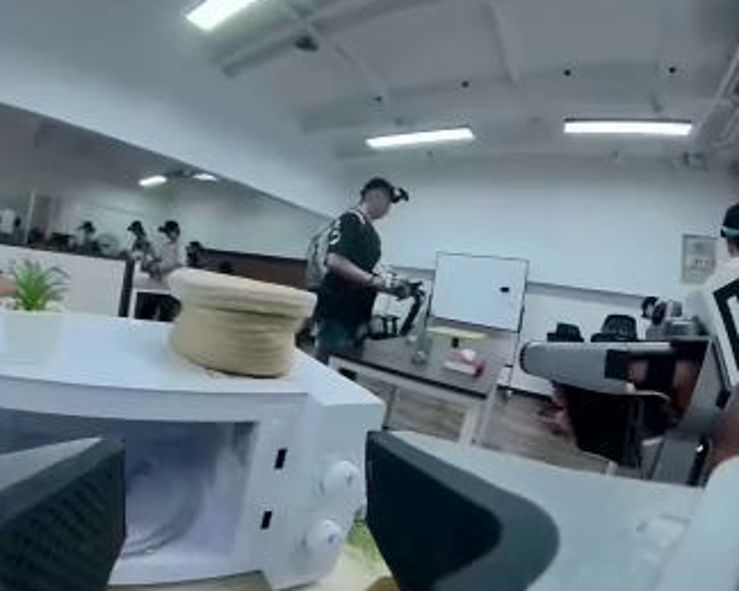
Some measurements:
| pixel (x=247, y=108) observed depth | 3.71 m |
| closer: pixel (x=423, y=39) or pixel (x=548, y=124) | Pixel (x=423, y=39) |
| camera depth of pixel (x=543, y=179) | 4.58 m |
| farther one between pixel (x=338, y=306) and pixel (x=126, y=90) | Pixel (x=126, y=90) |
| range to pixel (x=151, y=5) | 2.27 m |
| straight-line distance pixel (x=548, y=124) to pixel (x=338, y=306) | 3.91 m |
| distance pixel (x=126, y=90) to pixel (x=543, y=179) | 5.10 m |
